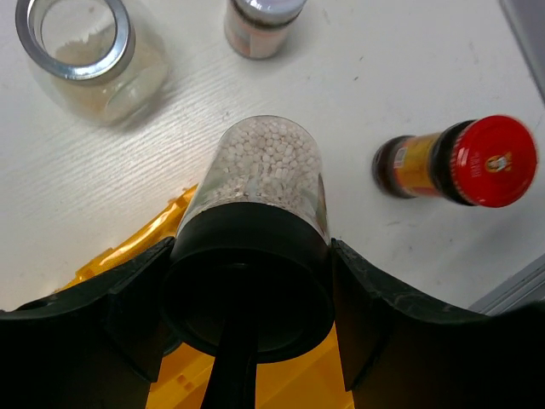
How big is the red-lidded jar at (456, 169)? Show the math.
Real size: about 13.6 cm
Edge pixels: (378, 185), (536, 153)
Size in pixels = sqrt((536 - 378)^2 + (185 - 153)^2) = 161 px
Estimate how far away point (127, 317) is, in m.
0.091
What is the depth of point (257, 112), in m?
0.338
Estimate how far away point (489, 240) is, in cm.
39.4
